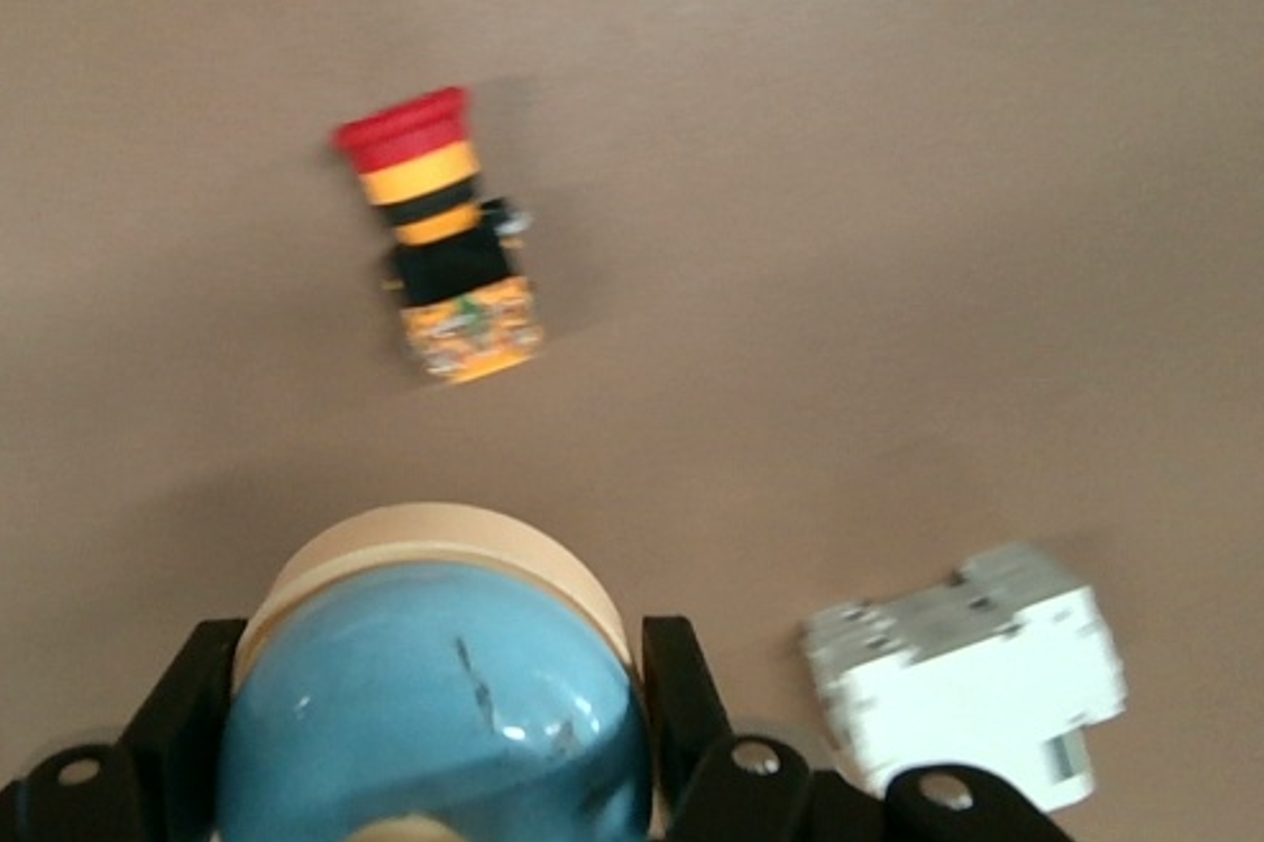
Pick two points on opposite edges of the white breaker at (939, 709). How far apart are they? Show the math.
Real span ≈ 8.5 cm
Edge pixels: (838, 746), (1115, 647)
Span in pixels = √((1115 − 838)² + (746 − 647)²) = 294 px
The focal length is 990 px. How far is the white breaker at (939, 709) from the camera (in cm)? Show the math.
Distance from the camera = focal length × real span / span in pixels = 990 × 8.5 / 294 = 28.6 cm
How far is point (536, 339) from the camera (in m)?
0.274
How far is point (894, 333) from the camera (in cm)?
30.3
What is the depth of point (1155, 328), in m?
0.307
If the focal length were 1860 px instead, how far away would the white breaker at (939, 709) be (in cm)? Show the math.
Distance from the camera = focal length × real span / span in pixels = 1860 × 8.5 / 294 = 53.8 cm
